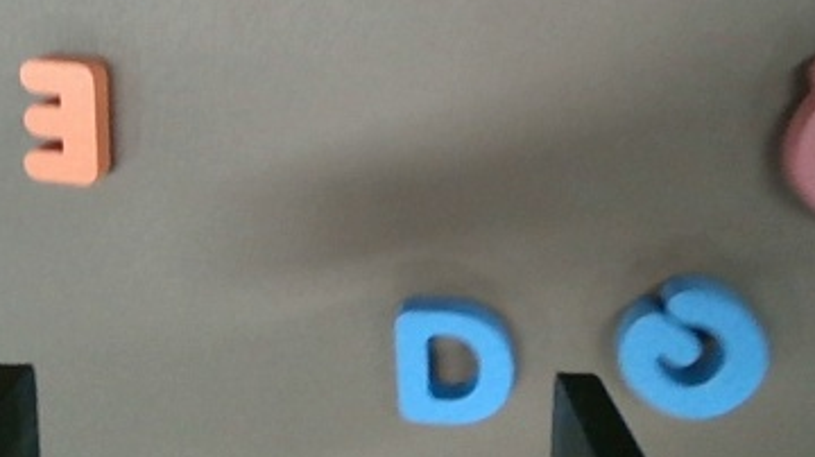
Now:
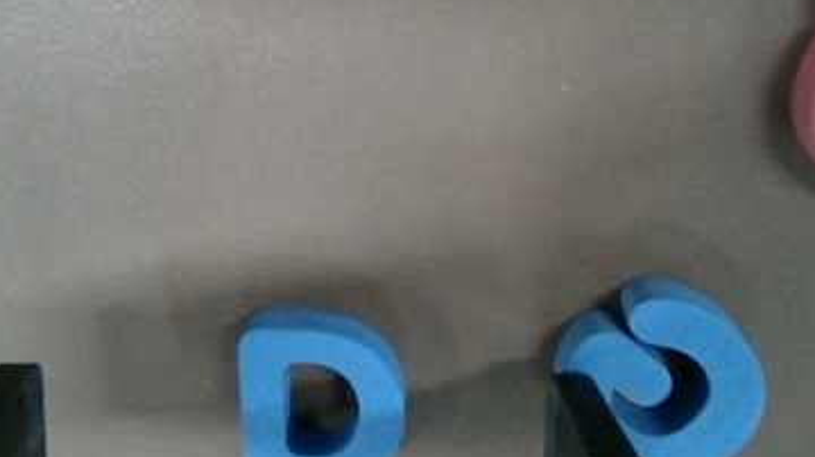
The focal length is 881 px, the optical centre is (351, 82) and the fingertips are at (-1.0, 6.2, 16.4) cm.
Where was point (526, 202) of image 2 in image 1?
[595, 222]
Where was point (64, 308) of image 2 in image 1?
[266, 296]
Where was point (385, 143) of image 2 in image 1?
[496, 182]
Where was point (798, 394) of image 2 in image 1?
[792, 360]
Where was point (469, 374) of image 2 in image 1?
[558, 342]
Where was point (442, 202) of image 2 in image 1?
[536, 222]
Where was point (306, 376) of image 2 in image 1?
[442, 344]
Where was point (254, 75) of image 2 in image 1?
[403, 136]
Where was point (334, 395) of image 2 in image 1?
[462, 356]
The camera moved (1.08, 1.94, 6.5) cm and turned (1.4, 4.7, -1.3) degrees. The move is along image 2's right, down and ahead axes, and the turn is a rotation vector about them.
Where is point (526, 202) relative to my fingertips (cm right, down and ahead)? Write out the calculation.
In image 1: (595, 222)
Lens distortion: small
Corrected for the turn = (595, 222) rotated by (-1.4, -4.7, 1.3) degrees = (516, 246)
Parallax in y = 246 - 202 = 44 px
Pixels from centre = 246 - 82 = 164 px
Depth = (focal length * move down - pixels from centre * move ahead) / parallax = (881 * 1.94 - 164 * 6.5) / 44 = (1709.14 - 1066) / 44 = 643.14 / 44 = 14.6 cm
Right of the camera = (x - centre x) * depth / focal length = (526 - 351) * 14.6 / 881 = 2.9 cm
Down from the camera = (y - centre y) * depth / focal length = (202 - 82) * 14.6 / 881 = 2.0 cm
Offset = (right, down, depth) - fingertips = (2.9, 2.0, 14.6) - (-1.0, 6.2, 16.4) = (3.9, -4.2, -1.8) cm
Would the fingertips close on that exact spot? no
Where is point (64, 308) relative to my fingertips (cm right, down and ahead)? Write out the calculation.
In image 1: (266, 296)
Lens distortion: small
Corrected for the turn = (266, 296) rotated by (-1.4, -4.7, 1.3) degrees = (186, 319)
Parallax in x = 186 - 64 = 122 px
Pixels from centre = 186 - 351 = -165 px
Depth = (focal length * move right - pixels from centre * move ahead) / parallax = (881 * 1.08 - (-165) * 6.5) / 122 = (951.48 - (-1072.5)) / 122 = 2023.98 / 122 = 16.6 cm
Right of the camera = (x - centre x) * depth / focal length = (64 - 351) * 16.6 / 881 = -5.4 cm
Down from the camera = (y - centre y) * depth / focal length = (308 - 82) * 16.6 / 881 = 4.3 cm
Offset = (right, down, depth) - fingertips = (-5.4, 4.3, 16.6) - (-1.0, 6.2, 16.4) = (-4.4, -1.9, 0.2) cm
Would the fingertips close on that exact spot? no
